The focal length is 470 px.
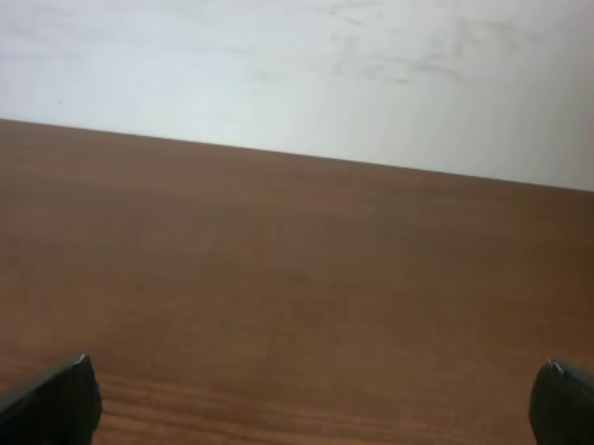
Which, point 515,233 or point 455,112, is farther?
point 455,112

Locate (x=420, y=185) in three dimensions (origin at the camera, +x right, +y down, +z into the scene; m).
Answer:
(0.155, -0.047, 0.578)

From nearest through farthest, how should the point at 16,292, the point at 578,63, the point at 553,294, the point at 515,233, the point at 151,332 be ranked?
1. the point at 151,332
2. the point at 16,292
3. the point at 553,294
4. the point at 515,233
5. the point at 578,63

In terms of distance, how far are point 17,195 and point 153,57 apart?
0.753ft

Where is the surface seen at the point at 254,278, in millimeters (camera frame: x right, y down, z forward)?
(-36, 47, 395)

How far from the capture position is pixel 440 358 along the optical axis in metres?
0.335

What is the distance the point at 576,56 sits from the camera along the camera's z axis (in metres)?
0.530

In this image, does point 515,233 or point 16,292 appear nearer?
point 16,292

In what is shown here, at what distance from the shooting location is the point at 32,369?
29.8 cm

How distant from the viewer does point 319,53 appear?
1.824ft

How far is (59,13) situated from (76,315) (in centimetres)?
40.5

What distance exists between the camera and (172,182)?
52.4 cm

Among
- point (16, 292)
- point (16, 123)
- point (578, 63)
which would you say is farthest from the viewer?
point (16, 123)

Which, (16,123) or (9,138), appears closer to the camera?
(9,138)

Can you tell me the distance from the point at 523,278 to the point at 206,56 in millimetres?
436

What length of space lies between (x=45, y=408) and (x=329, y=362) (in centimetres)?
26.1

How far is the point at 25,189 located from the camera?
1.584 ft

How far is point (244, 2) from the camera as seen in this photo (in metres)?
0.534

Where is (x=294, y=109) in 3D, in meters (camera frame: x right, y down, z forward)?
(-0.003, -0.145, 0.594)

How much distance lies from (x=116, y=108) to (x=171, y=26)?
0.134 metres

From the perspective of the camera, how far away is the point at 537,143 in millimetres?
589

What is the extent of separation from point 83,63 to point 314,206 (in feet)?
1.148

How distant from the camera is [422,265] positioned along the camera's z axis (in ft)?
1.415
